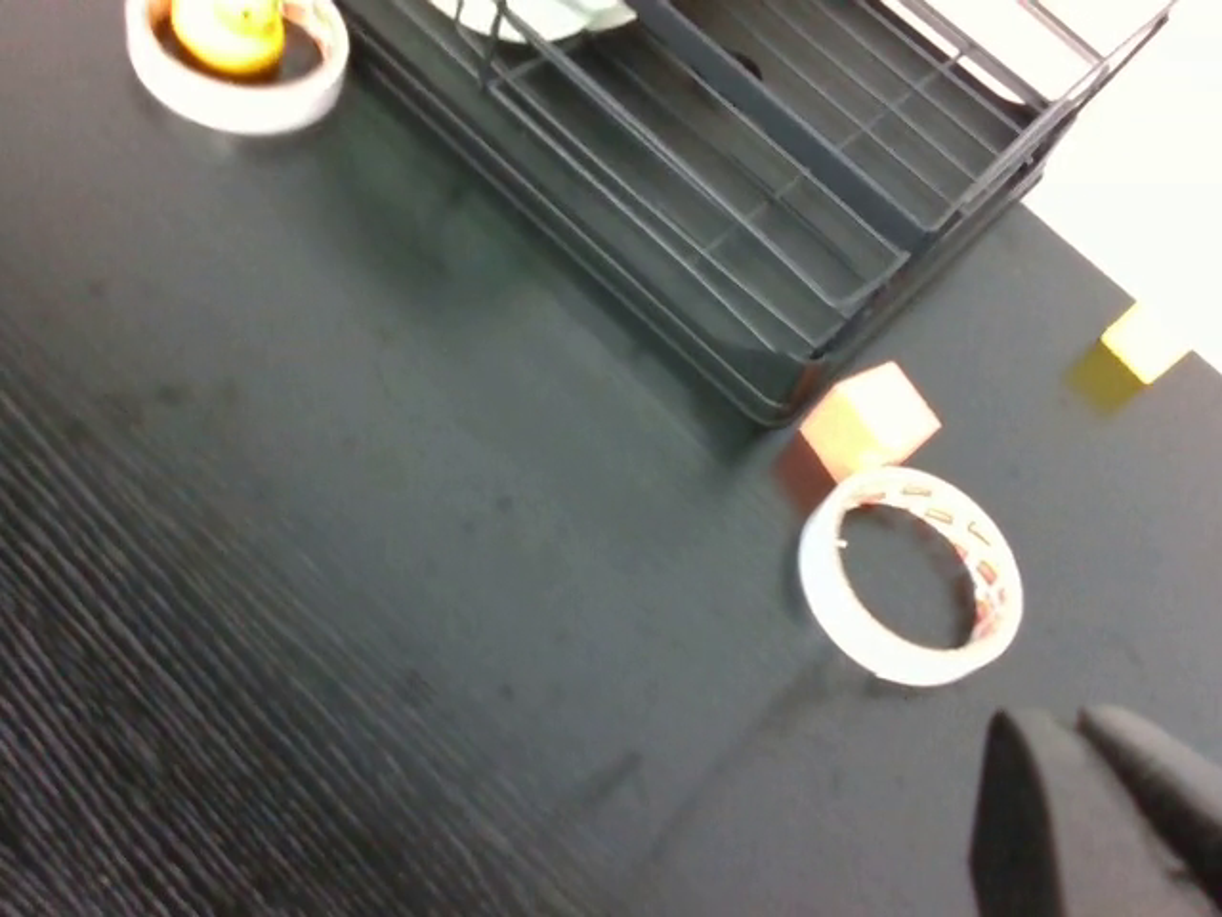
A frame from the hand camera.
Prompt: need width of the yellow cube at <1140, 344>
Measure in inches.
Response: 1.5 inches.

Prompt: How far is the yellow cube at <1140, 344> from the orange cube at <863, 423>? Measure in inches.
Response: 8.7 inches.

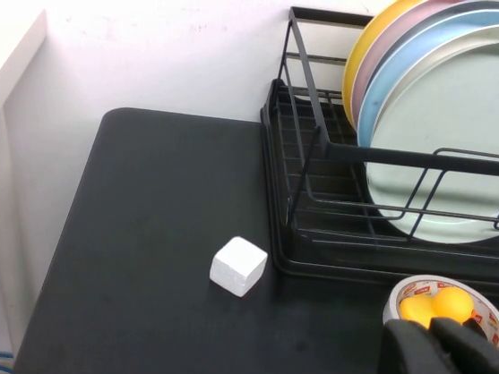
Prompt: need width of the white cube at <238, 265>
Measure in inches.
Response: 1.8 inches.

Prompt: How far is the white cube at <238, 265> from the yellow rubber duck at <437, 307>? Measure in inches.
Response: 6.4 inches.

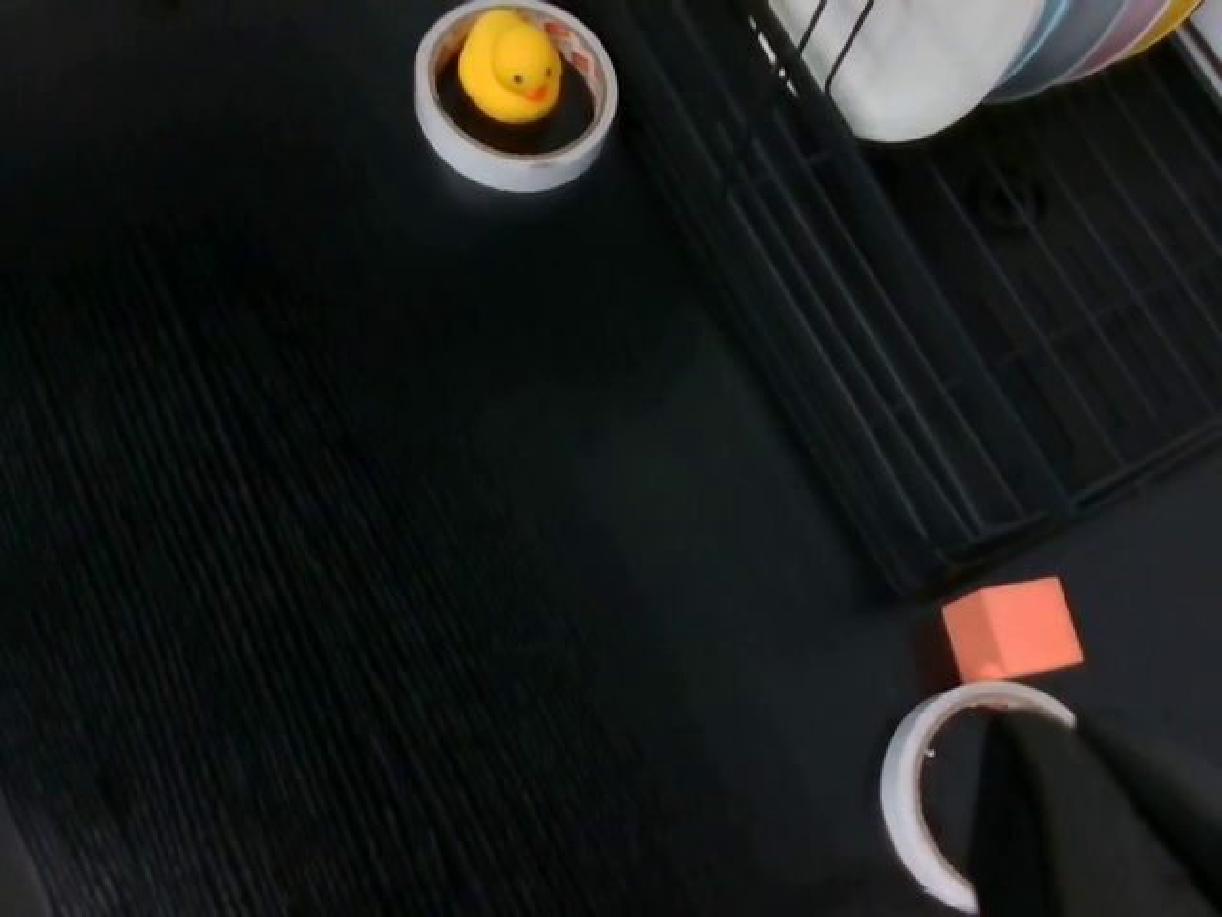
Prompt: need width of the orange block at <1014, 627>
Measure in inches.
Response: 2.1 inches.

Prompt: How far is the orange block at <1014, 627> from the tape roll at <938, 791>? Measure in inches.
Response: 3.0 inches.

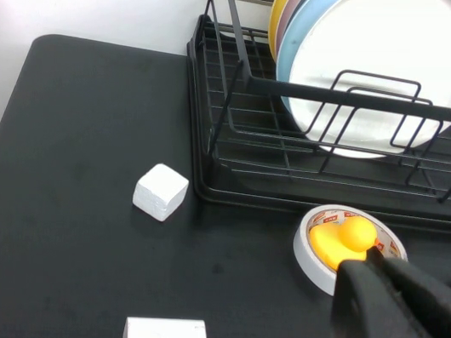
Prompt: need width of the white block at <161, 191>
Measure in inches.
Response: 1.7 inches.

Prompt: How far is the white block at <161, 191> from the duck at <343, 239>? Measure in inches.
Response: 6.4 inches.

